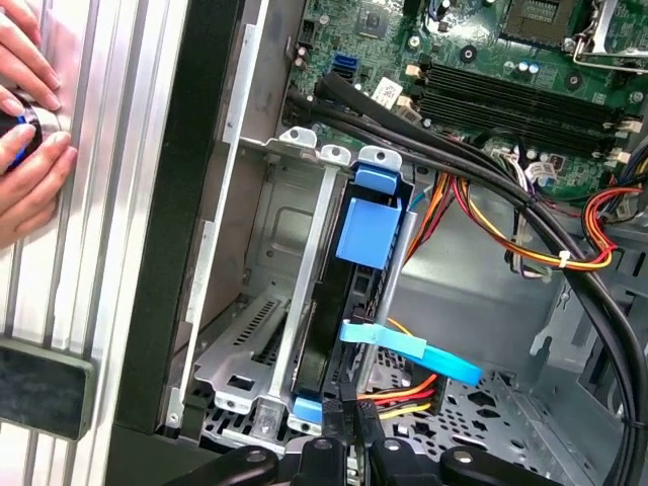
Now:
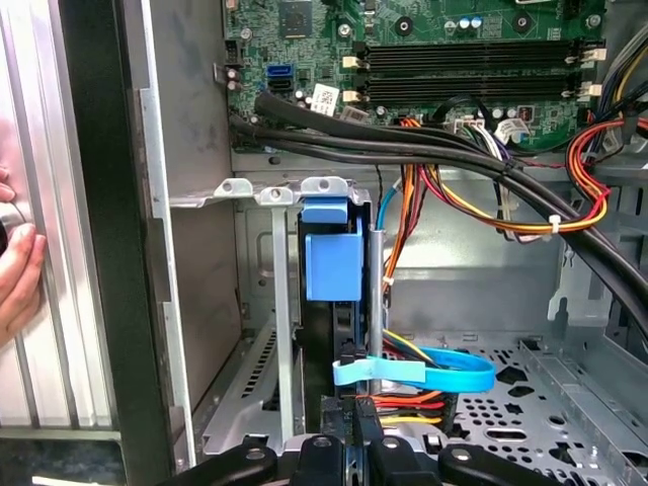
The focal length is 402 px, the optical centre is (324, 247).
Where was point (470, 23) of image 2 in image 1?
[528, 68]
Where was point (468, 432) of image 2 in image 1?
[434, 433]
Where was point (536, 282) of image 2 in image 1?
[523, 322]
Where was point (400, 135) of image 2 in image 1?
[445, 144]
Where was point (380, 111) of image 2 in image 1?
[426, 123]
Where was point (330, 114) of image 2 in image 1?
[388, 108]
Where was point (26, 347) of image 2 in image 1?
[23, 256]
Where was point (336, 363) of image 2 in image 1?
[346, 321]
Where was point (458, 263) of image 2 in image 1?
[455, 285]
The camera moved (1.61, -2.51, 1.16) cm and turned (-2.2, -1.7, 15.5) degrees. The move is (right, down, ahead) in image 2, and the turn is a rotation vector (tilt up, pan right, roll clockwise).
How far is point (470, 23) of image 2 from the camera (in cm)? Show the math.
Same point in image 1: (528, 68)
Lens distortion: small
With the camera's turn undone = (528, 68) rotated by (2.2, 1.7, -15.5) degrees = (488, -5)
Shift in y = -5 - 23 = -28 px
Pixels from centre = -5 - 247 = -252 px
Depth = (focal length * move down - pixels from centre * move ahead) / shift = (402 * (-2.51) - (-252) * 1.16) / (-28) = (-1009.02 - (-292.32)) / (-28) = -716.7 / (-28) = 25.6 cm
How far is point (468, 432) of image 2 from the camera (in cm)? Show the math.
Same point in image 1: (434, 433)
Lens distortion: small
With the camera's turn undone = (434, 433) rotated by (2.2, 1.7, -15.5) degrees = (489, 379)
Shift in y = 379 - 432 = -53 px
Pixels from centre = 379 - 247 = 132 px
Depth = (focal length * move down - pixels from centre * move ahead) / shift = (402 * (-2.51) - 132 * 1.16) / (-53) = (-1009.02 - 153.12) / (-53) = -1162.14 / (-53) = 21.9 cm
